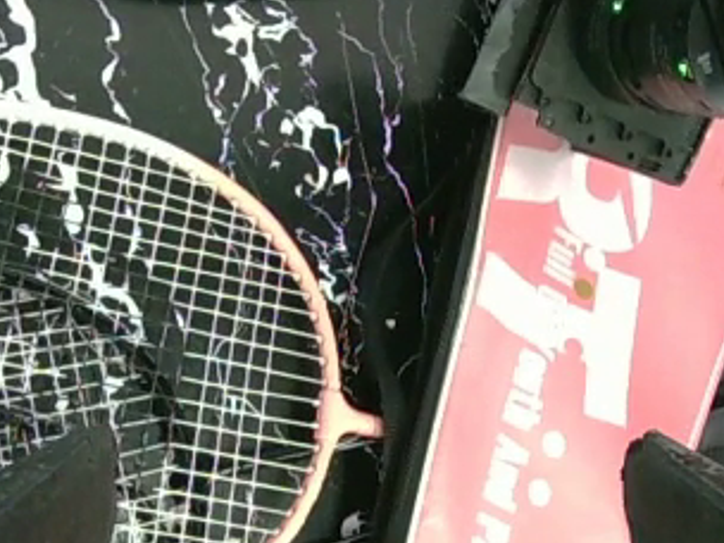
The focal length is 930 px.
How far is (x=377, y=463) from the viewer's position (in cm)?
42.2

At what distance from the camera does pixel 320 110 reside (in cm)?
45.1

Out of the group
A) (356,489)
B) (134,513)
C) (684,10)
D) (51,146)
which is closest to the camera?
(684,10)

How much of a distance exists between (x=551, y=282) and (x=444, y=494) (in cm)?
11.3

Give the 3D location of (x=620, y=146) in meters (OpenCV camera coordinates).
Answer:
(0.111, -0.053, 0.401)

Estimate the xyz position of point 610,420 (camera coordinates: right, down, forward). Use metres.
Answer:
(0.120, 0.072, 0.443)

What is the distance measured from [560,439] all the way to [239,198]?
0.184 m

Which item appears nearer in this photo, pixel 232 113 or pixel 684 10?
pixel 684 10

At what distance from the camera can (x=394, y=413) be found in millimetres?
426

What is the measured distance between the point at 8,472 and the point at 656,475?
3.44 inches

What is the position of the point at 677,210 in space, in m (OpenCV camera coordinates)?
(0.161, -0.031, 0.471)

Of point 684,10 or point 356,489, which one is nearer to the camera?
point 684,10

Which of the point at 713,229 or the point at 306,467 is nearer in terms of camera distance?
the point at 306,467

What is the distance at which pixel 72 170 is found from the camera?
386 millimetres

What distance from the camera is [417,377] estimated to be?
0.430 meters

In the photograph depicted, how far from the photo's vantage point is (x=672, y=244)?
18.47 inches

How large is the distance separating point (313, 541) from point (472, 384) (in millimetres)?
98

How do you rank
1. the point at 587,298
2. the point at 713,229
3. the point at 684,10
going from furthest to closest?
the point at 713,229, the point at 587,298, the point at 684,10

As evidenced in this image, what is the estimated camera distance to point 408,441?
409 mm

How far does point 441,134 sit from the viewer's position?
482 mm

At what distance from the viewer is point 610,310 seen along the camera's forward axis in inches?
17.74

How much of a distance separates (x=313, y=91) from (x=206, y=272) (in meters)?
0.109

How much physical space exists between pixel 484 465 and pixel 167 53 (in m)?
0.231
